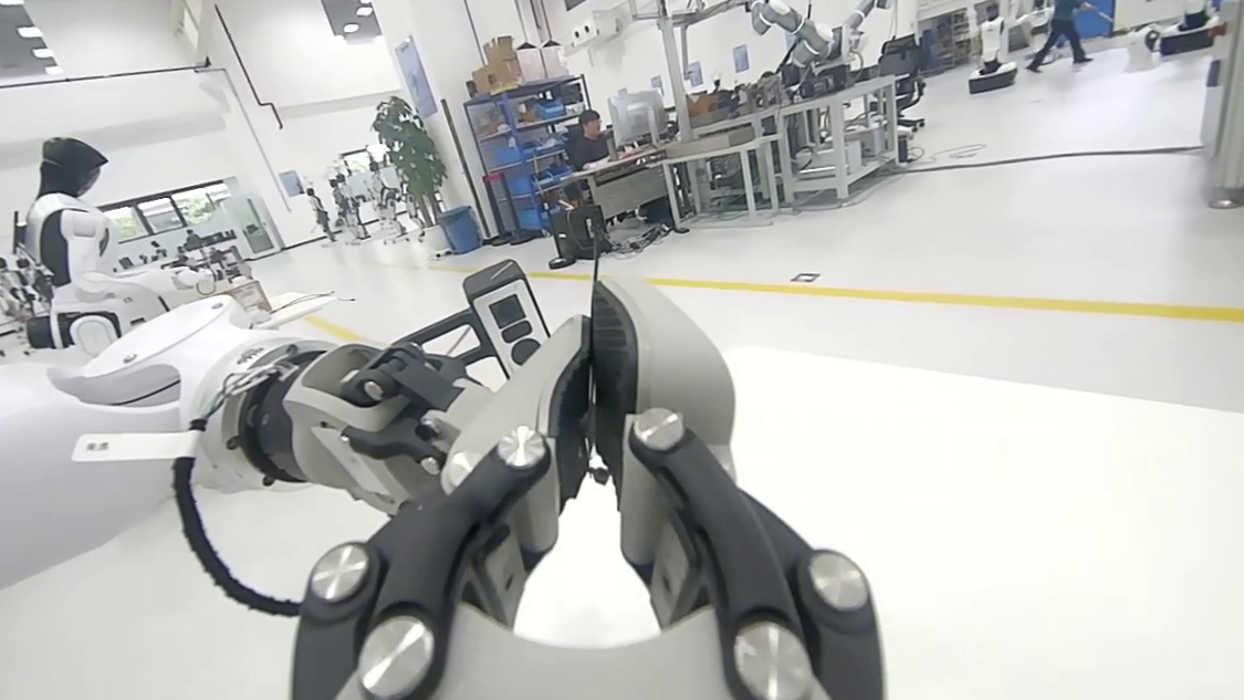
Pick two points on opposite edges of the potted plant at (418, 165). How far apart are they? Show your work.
Real span ≈ 126.3 cm
Edge pixels: (386, 101), (438, 203)
Apparent span = √((438 − 386)² + (203 − 101)²) = 114 px
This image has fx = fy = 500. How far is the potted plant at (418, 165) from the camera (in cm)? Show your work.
Depth = focal length × real span / apparent span = 500 × 126.3 / 114 = 553.9 cm
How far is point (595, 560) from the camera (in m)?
0.45
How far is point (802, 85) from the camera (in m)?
3.69
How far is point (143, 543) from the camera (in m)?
1.93
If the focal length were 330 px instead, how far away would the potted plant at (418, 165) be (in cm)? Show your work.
Depth = focal length × real span / apparent span = 330 × 126.3 / 114 = 365.6 cm
